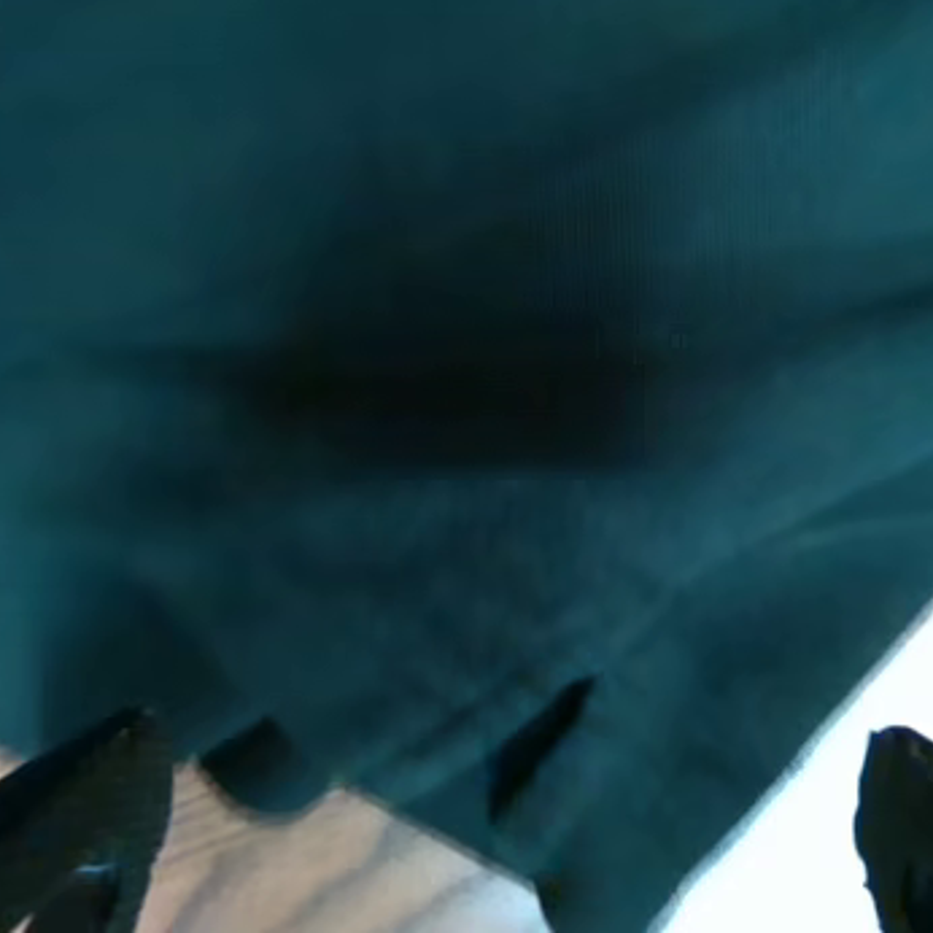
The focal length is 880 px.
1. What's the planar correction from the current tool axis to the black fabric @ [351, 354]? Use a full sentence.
In the plane perpendicular to the gripper's axis, the tool must move to align with the black fabric @ [351, 354] by 2.5 cm left and 2.6 cm up.
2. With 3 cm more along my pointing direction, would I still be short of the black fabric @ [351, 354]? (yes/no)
yes
